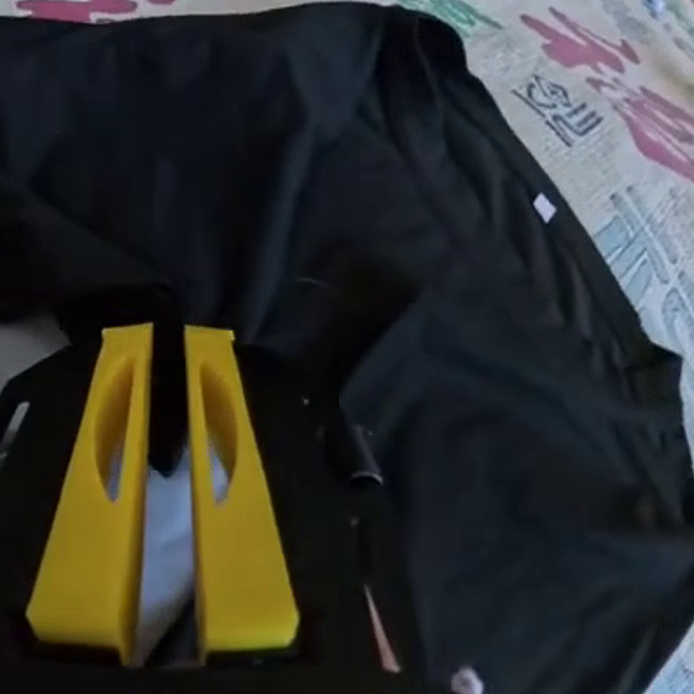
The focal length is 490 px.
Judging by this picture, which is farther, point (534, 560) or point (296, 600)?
point (534, 560)

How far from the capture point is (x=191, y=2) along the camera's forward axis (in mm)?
297

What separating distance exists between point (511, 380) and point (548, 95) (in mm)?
271

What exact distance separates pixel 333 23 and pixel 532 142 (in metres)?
0.16

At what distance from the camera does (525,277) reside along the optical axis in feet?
0.90

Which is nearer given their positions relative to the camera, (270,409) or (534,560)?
(270,409)

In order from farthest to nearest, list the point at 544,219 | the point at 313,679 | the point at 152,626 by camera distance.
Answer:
the point at 544,219
the point at 152,626
the point at 313,679

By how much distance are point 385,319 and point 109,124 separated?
0.17 m

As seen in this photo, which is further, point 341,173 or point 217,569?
point 341,173

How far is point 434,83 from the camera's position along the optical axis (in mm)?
297

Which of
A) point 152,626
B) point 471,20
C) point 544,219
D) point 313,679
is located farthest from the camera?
point 471,20

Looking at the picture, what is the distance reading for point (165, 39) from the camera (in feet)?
0.77

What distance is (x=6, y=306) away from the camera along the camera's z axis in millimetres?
177

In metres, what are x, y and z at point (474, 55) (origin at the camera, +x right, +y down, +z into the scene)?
(0.120, -0.231, 0.373)

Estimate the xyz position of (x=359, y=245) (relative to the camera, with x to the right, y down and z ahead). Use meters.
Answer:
(0.007, -0.050, 0.246)

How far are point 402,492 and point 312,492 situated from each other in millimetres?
136

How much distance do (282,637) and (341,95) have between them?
0.28 metres

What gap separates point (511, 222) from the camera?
0.937 ft

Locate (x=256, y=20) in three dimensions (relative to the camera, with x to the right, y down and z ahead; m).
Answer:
(-0.041, -0.199, 0.261)

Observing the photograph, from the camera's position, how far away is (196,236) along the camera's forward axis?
0.22 m

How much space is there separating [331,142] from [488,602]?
241mm

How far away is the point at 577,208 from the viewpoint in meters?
0.33

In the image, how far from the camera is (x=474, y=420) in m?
0.23
